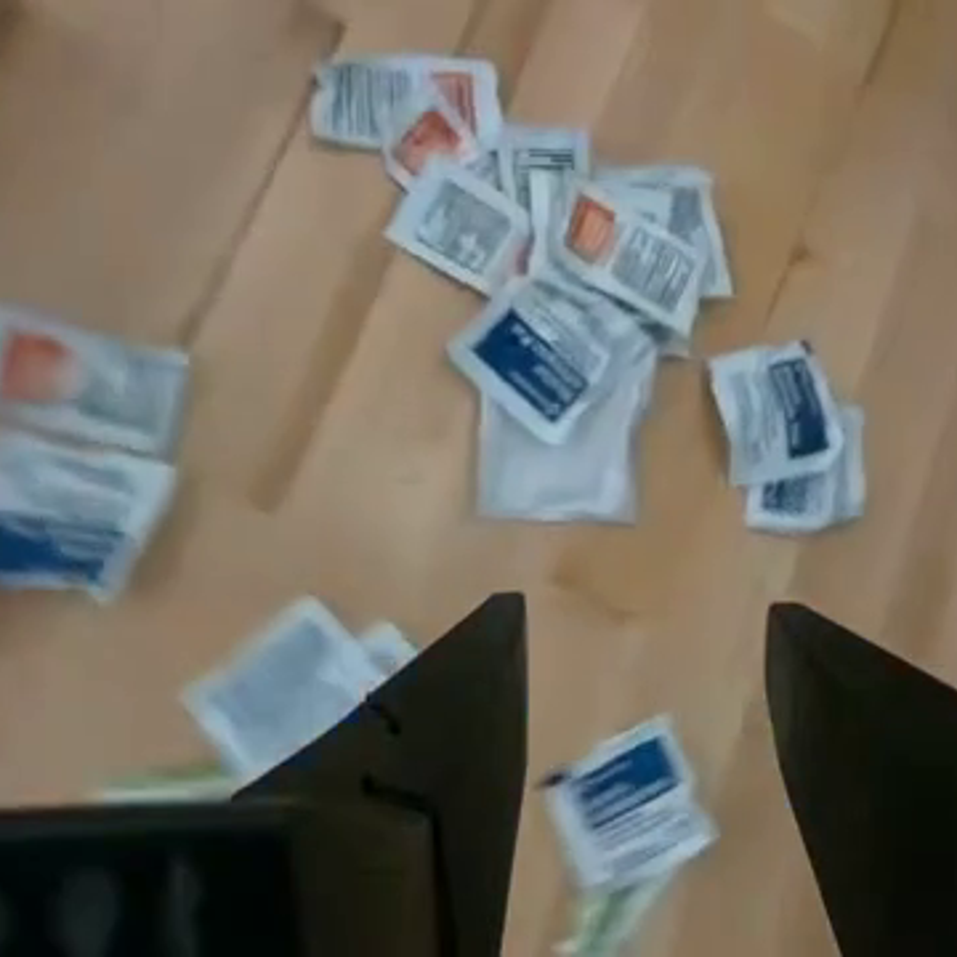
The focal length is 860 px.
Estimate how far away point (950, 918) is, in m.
0.065
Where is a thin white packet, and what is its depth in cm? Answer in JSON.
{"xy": [461, 227], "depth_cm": 28.6}
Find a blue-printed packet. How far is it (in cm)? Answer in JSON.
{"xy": [73, 503], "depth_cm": 25.1}
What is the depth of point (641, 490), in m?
0.310
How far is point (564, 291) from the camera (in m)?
0.292
